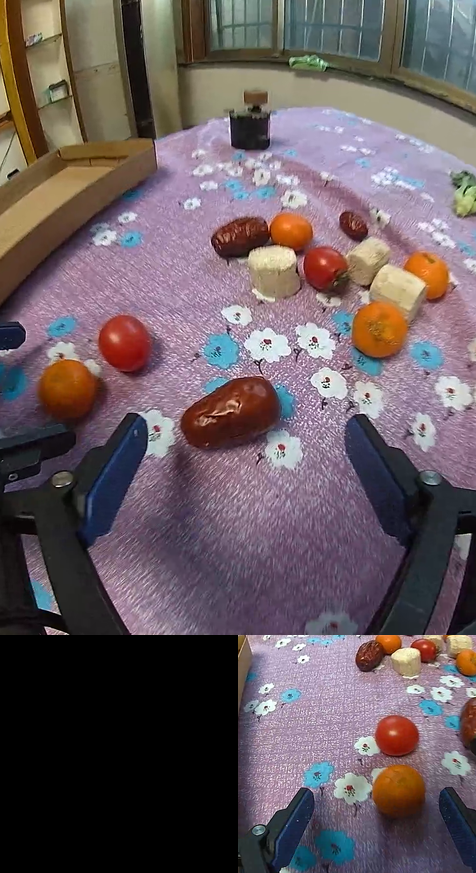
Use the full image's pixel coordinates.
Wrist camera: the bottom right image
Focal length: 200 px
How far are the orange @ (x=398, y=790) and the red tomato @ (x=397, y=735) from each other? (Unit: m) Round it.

0.04 metres or so.

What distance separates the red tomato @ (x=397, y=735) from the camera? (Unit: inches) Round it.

I'd estimate 5 inches.

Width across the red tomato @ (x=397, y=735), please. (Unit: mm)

It's about 31 millimetres across.

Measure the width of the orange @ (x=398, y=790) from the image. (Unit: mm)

That'd be about 32 millimetres.

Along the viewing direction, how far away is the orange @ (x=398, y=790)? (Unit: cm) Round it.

It's about 11 centimetres away.

